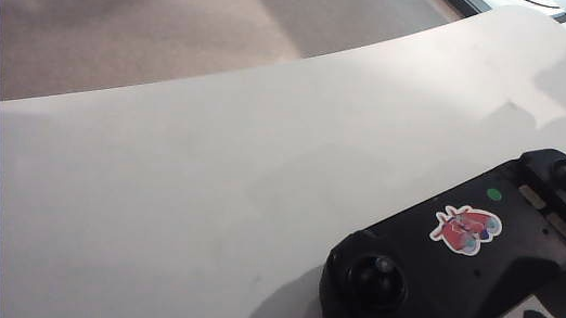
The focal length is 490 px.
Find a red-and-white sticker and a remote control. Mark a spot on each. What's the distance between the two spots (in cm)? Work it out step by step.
Red-and-white sticker: at (465, 227), depth ≈ 32.7 cm
Remote control: at (412, 283), depth ≈ 27.8 cm
Gap across the image ≈ 4.8 cm
Depth gap = 32.7 - 27.8 = 4.9 cm
Distance = √(gap across the image² + depth gap²) = √(4.8² + 4.9²) = 6.9 cm
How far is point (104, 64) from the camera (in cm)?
128.7
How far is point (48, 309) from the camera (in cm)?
25.4
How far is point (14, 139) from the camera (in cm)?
31.0
